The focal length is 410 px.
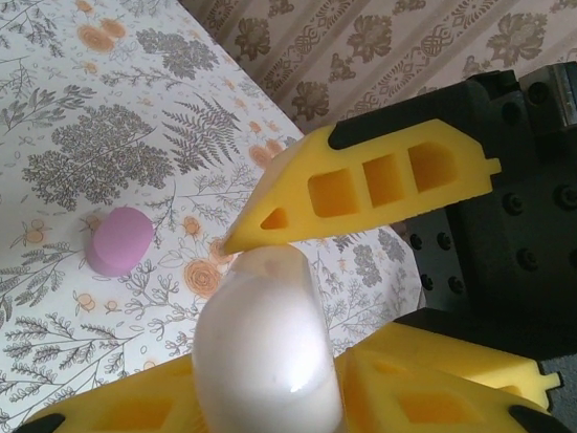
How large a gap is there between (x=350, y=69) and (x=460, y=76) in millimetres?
161

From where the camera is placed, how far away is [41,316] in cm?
27.2

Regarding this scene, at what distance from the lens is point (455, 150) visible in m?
0.092

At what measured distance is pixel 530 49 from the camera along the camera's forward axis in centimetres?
54.2

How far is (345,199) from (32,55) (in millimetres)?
420

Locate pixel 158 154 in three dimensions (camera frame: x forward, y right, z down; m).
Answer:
(0.424, -0.136, -0.065)

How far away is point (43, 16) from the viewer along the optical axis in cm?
42.3

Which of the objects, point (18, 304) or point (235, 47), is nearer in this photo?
point (18, 304)

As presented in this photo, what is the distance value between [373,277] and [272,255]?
0.494 m

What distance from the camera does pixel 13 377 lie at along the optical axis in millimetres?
244

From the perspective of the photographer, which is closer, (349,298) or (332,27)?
(349,298)

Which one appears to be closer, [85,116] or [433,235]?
[433,235]

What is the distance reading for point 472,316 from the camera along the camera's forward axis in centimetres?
13.4

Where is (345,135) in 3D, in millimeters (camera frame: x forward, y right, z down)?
(92, 13, -18)

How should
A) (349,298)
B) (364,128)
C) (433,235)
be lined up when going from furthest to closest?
(349,298), (433,235), (364,128)

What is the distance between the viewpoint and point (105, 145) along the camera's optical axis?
0.386m

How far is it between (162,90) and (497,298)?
1.484 ft

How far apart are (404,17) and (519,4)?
5.61 inches

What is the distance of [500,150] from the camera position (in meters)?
0.095

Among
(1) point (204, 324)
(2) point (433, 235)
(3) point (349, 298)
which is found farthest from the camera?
(3) point (349, 298)

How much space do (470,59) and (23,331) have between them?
0.605 meters

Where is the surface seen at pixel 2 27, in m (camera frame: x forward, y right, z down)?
(0.382, -0.275, -0.181)

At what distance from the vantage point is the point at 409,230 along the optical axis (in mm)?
157
